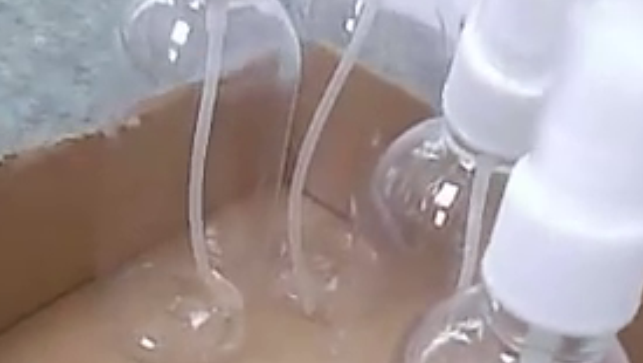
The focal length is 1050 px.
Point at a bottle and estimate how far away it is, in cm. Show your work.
Location: (206, 24)
Opposite edges: (119, 50), (297, 53)
Size in pixels = sqrt((297 - 119)**2 + (53 - 50)**2) = 178 px
Real size ~ 3.9 cm
Distance = focal length * real size / size in pixels = 1050 * 3.9 / 178 = 23.0 cm
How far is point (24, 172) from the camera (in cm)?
24.9
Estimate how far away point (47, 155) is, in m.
0.253
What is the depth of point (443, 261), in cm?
20.5
